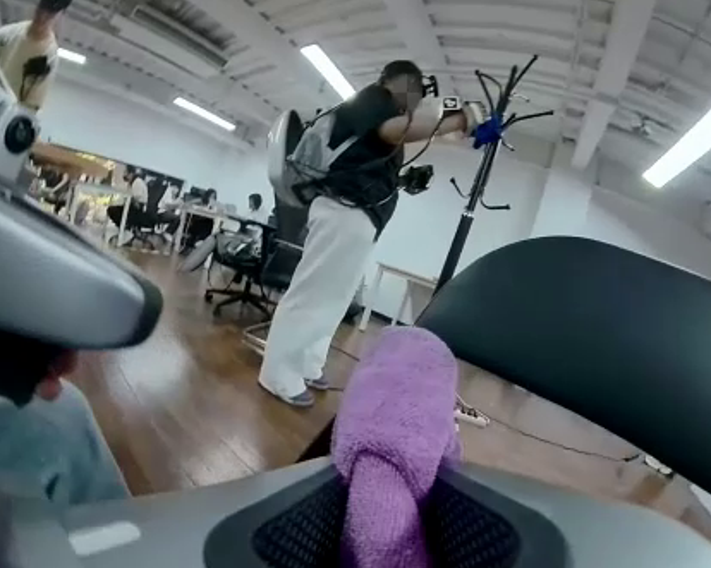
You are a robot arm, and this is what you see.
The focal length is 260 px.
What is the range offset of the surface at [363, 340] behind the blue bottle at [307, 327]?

This image doesn't seem to have a blue bottle in it.

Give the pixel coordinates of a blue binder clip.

The camera can't see the blue binder clip from here.

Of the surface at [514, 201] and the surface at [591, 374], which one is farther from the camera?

The surface at [514, 201] is more distant.

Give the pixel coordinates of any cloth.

[388, 496]

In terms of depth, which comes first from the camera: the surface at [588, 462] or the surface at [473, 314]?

Going with the surface at [473, 314].

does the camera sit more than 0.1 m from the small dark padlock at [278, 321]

I don't see any small dark padlock in this image.

